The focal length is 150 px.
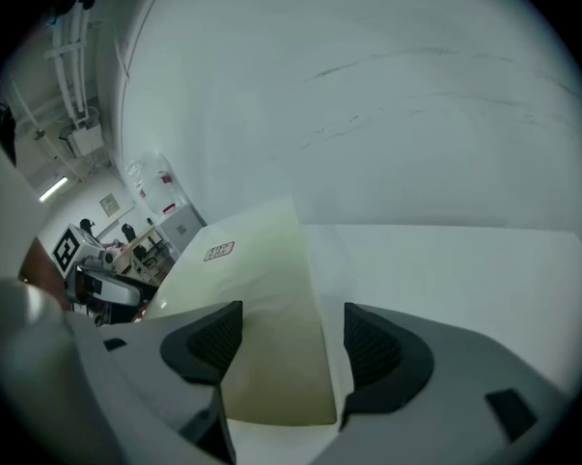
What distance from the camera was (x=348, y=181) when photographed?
0.400 meters

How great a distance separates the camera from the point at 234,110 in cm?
39.8

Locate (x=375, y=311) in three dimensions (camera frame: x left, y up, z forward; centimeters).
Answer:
(-4.9, -4.5, 7.1)

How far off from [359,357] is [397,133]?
42.1 centimetres

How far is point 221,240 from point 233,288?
0.089 metres

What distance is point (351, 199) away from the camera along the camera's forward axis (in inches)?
16.85

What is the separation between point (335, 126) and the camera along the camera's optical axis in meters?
0.321

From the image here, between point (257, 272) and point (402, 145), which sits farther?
point (402, 145)

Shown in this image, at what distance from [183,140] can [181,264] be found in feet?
2.626

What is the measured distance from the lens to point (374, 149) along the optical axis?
31.0 cm

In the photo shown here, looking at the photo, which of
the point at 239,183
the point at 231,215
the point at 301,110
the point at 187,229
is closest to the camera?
the point at 301,110

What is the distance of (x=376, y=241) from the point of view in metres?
0.211

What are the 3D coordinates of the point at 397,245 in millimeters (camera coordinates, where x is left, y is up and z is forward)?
(-159, -20, 191)

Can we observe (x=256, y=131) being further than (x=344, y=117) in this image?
Yes

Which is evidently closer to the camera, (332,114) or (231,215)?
(332,114)

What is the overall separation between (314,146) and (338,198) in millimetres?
177

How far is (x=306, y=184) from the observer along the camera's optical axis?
1.554ft

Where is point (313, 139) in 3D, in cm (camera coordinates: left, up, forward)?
(-6.4, 26.3, 36.9)

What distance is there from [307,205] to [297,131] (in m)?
0.247

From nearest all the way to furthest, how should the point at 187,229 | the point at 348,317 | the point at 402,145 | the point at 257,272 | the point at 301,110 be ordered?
the point at 348,317 < the point at 257,272 < the point at 402,145 < the point at 301,110 < the point at 187,229

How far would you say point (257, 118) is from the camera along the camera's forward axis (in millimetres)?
390

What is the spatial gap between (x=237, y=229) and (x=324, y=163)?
0.331 metres

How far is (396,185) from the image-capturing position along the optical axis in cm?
33.7
